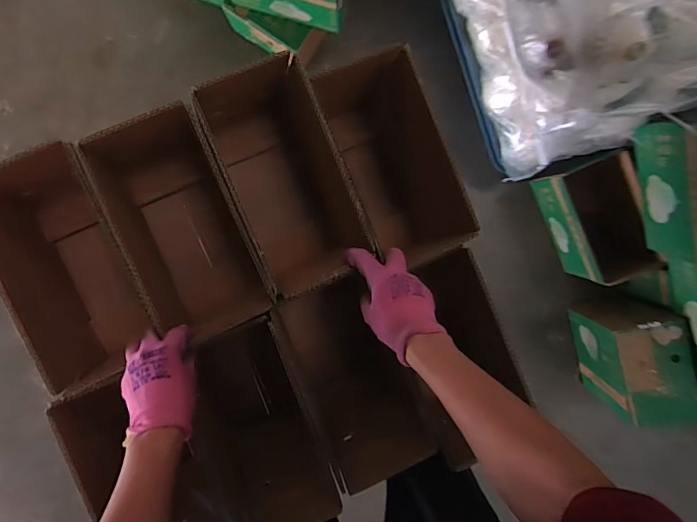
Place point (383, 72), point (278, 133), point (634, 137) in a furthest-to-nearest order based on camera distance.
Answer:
point (634, 137)
point (278, 133)
point (383, 72)

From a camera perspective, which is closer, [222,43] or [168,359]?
[168,359]

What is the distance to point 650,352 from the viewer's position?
1.026 meters

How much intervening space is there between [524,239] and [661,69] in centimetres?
62.8

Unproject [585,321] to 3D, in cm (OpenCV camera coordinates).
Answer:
(57.5, 14.8, 117.6)

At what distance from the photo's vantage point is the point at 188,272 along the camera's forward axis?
744 millimetres

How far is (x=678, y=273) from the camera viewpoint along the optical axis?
1.018m

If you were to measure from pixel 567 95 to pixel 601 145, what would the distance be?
0.905 feet

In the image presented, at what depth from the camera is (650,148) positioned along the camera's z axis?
3.139 feet

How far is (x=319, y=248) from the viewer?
2.630ft

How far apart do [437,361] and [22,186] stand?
51.5 cm

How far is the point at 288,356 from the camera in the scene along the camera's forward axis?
1.901 ft

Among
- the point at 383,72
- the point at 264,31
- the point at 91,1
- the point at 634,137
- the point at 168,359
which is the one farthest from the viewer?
the point at 91,1

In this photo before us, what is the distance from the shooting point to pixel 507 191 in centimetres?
132.7

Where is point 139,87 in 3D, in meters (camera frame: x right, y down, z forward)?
(-0.591, -0.488, 1.253)

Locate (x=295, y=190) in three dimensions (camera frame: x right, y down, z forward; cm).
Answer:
(-9.1, -12.0, 77.8)

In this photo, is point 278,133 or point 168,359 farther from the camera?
point 278,133

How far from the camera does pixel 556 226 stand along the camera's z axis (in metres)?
1.220

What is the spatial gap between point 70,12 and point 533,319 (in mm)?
1557

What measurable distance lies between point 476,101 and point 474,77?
2.10 inches

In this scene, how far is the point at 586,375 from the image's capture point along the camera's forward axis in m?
1.272

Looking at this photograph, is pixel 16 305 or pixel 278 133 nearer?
pixel 16 305

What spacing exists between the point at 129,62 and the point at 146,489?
1.198 metres
